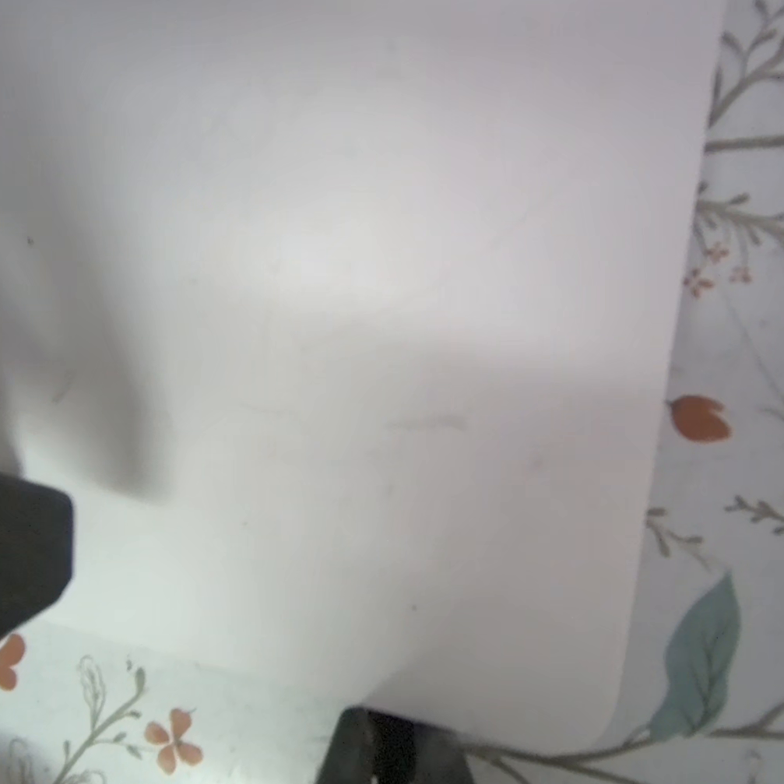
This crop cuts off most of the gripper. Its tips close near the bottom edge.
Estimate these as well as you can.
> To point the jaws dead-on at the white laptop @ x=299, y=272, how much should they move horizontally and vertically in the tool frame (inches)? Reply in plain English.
In the gripper's own frame, pointing the fingers straight at the white laptop @ x=299, y=272 calls for a shift of 0.6 inches to the left and 2.9 inches up.
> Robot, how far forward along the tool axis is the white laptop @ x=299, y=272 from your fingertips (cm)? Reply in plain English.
Along the gripper's pointing direction, the white laptop @ x=299, y=272 lies ahead of the fingertips by 2.4 centimetres.
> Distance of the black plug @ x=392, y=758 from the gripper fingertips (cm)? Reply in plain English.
Straight-line range from the fingertips to the black plug @ x=392, y=758: 0.5 centimetres.
